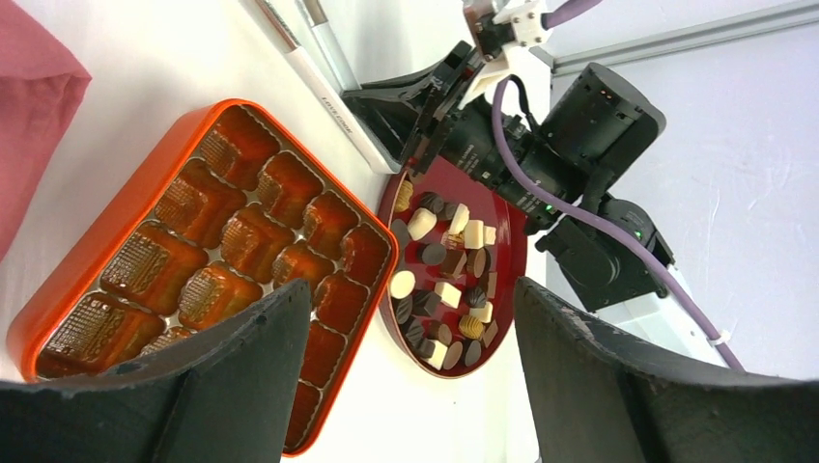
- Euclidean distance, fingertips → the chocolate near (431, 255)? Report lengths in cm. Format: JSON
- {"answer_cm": 30.7}
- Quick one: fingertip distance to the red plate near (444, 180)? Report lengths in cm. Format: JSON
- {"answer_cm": 35.9}
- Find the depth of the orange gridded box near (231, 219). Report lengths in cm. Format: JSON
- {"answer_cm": 26.2}
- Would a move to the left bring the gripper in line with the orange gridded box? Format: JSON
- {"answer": true}
